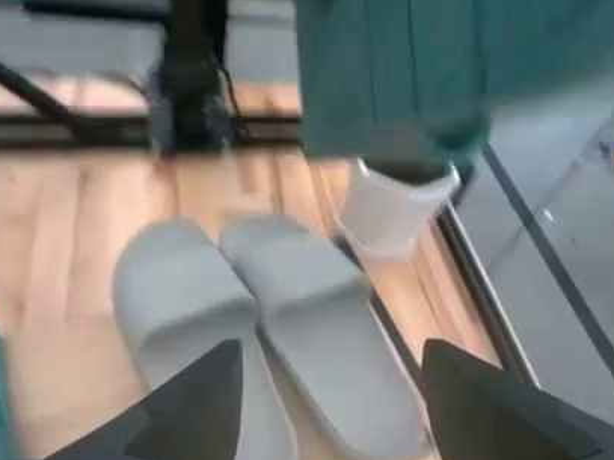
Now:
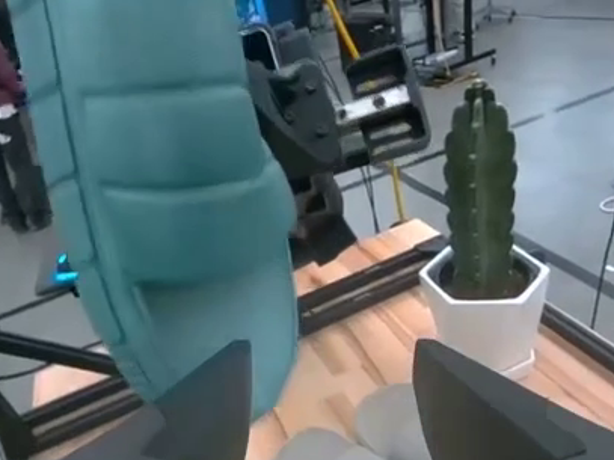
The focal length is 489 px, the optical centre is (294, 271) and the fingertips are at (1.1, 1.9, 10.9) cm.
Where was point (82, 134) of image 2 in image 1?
out of view
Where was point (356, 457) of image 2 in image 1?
[206, 252]
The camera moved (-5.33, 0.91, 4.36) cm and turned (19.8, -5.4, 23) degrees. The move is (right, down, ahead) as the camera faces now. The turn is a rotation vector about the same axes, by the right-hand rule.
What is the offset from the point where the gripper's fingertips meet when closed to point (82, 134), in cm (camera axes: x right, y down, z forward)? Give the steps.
Match in image 1: out of view, so can't triangulate
Depth ≈ 13.0 cm
Right of the camera = (x - centre x) * depth / focal length = (82 - 294) * 13.0 / 489 = -5.6 cm
Down from the camera = (y - centre y) * depth / focal length = (134 - 271) * 13.0 / 489 = -3.6 cm
From the fingertips = (right, down, depth) - fingertips = (-5.6, -3.6, 13.0) - (1.1, 1.9, 10.9) = (-6.7, -5.5, 2.1) cm
Between the fingers? no
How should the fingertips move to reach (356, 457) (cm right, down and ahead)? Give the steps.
Match in image 1: (206, 252)
Lens distortion: small
With the camera's turn undone = (206, 252) rotated by (-19.8, 5.4, -23) degrees = (283, 450)
Disparity in x = 283 - 356 = -73 px
Pixels from centre = 283 - 294 = -11 px
Depth = (focal length * move right - pixels from centre * move ahead) / disparity = (489 * (-5.33) - (-11) * 4.36) / (-73) = (-2606.37 - (-47.96)) / (-73) = -2558.41 / (-73) = 35.0 cm
Right of the camera ≈ 4.5 cm
Down from the camera ≈ 13.5 cm
From the fingertips = (right, down, depth) - fingertips = (4.5, 13.5, 35.0) - (1.1, 1.9, 10.9) = (3.4, 11.6, 24.1) cm
Between the fingers? no
